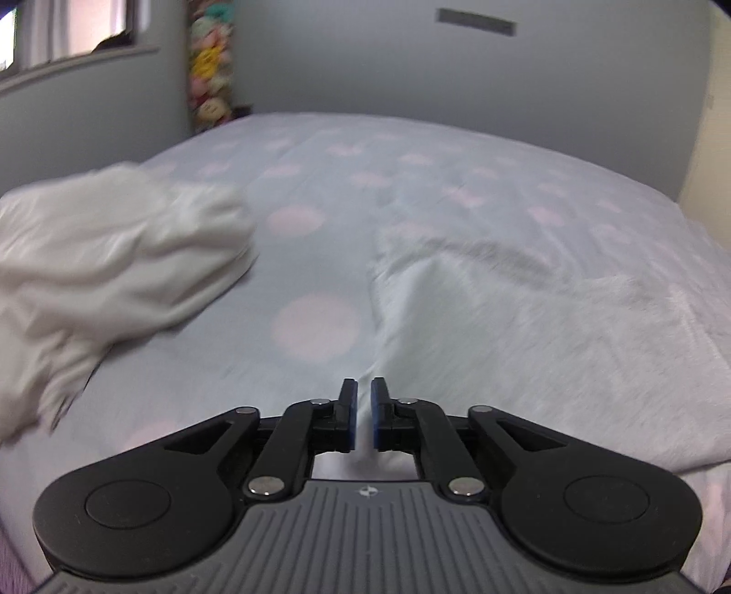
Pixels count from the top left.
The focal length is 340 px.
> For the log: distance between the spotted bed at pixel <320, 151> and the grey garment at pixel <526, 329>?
Between the spotted bed at pixel <320, 151> and the grey garment at pixel <526, 329>, the distance is 54.3 cm.
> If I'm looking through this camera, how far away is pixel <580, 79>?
Along the camera's viewing axis, pixel <580, 79> is 128.8 cm out.
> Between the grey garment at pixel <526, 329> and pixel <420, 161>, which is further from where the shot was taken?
Given pixel <420, 161> and the grey garment at pixel <526, 329>, the farther one from the lens is pixel <420, 161>.
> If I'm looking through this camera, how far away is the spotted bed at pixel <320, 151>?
Relative to the camera, the spotted bed at pixel <320, 151> sits at a depth of 63.8 cm.
